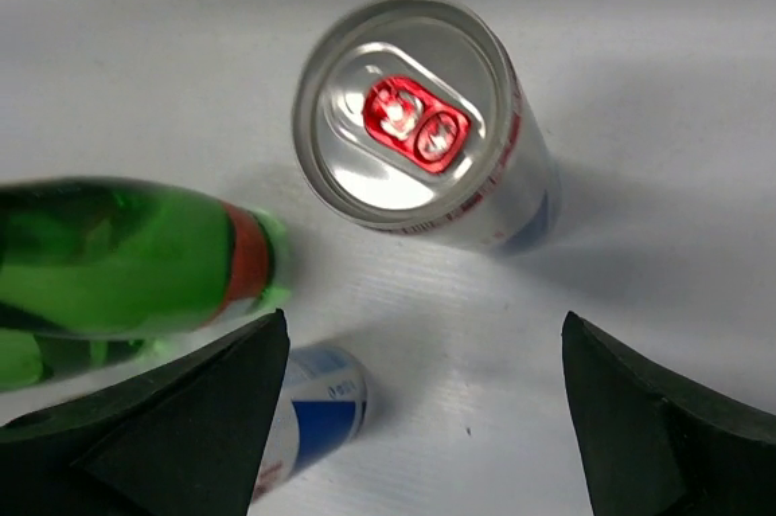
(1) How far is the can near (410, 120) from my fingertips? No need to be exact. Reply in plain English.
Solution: About 0.06 metres straight-line.
